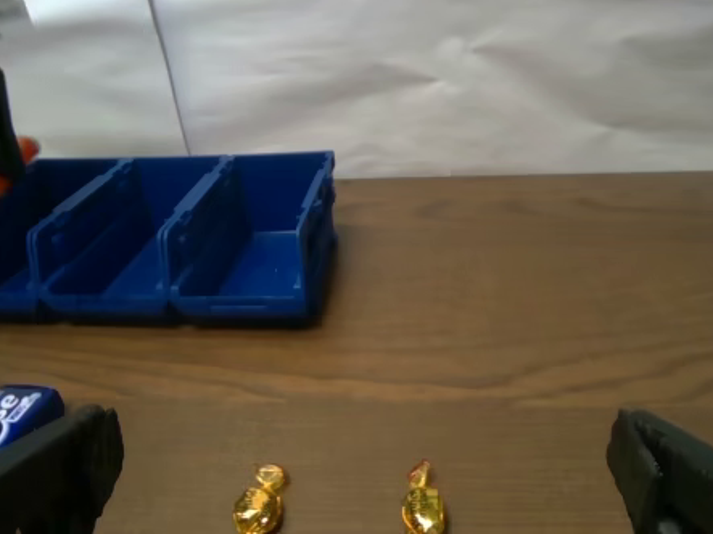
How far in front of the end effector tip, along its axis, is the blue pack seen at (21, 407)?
14.4 centimetres
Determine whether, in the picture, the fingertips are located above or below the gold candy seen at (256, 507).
Above
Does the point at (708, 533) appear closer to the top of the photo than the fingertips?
No
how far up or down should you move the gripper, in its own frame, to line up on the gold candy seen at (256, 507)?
15.7 centimetres down
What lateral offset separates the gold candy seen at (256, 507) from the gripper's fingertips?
5.7 centimetres to the left
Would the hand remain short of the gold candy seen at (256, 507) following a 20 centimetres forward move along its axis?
No
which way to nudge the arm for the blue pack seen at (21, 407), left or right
Left
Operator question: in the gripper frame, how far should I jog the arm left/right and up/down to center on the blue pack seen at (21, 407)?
20.3 centimetres to the left, 14.8 centimetres down
